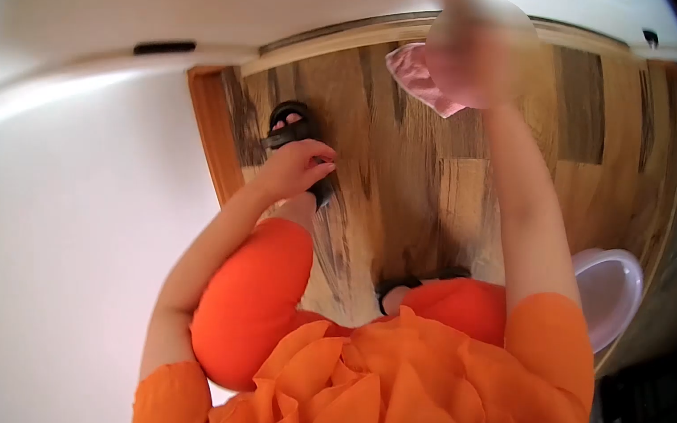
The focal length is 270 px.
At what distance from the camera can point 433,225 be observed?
54.5 centimetres

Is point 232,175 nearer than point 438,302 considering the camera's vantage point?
No

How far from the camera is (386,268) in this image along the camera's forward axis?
63.6 centimetres

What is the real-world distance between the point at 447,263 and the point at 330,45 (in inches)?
20.27

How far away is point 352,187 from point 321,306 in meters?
0.40

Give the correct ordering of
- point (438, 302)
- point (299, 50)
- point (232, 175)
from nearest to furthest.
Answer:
point (438, 302) < point (299, 50) < point (232, 175)

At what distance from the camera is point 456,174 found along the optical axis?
48.4 centimetres

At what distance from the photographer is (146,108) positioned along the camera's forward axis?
438mm

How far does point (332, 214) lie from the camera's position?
62.3 centimetres

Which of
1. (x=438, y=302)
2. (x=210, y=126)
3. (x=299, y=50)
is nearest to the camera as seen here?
(x=438, y=302)

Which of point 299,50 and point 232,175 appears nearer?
point 299,50

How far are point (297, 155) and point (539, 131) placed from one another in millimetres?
432

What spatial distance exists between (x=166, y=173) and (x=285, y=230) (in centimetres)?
33.0

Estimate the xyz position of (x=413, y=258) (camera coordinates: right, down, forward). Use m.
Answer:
(0.169, 0.105, 0.595)

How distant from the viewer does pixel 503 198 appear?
0.27m

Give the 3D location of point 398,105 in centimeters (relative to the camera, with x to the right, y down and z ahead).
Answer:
(11.3, -19.4, 46.9)

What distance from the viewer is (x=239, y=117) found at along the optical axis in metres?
0.59

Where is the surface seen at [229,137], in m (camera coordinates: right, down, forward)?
(-0.256, -0.181, 0.602)

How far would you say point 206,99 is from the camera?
525 mm

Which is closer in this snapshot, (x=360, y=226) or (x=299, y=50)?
(x=299, y=50)

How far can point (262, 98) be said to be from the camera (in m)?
0.55

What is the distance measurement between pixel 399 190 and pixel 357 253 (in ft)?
0.63

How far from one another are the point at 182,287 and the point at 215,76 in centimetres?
49.3
